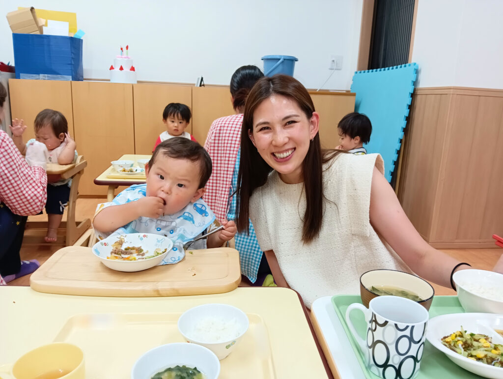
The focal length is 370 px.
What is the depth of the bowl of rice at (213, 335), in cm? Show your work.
Edge pixels: (185, 311), (237, 341)
True span ≈ 12.1 cm
Apparent span = √((237 - 185)² + (341 - 311)²) = 60 px
Depth = focal length × true span / apparent span = 370 × 12.1 / 60 = 74.6 cm
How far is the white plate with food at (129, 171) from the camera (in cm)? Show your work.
Edge pixels: (116, 171), (144, 170)
True span ≈ 20.1 cm
Apparent span = √((144 - 116)² + (171 - 170)²) = 28 px
Depth = focal length × true span / apparent span = 370 × 20.1 / 28 = 265.6 cm
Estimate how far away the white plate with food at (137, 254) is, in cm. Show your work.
Edge pixels: (92, 250), (171, 250)
True span ≈ 23.5 cm
Apparent span = 171 - 92 = 79 px
Depth = focal length × true span / apparent span = 370 × 23.5 / 79 = 110.1 cm
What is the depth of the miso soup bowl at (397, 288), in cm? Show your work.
Edge pixels: (359, 288), (434, 291)
True span ≈ 16.5 cm
Apparent span = √((434 - 359)² + (291 - 288)²) = 75 px
Depth = focal length × true span / apparent span = 370 × 16.5 / 75 = 81.4 cm
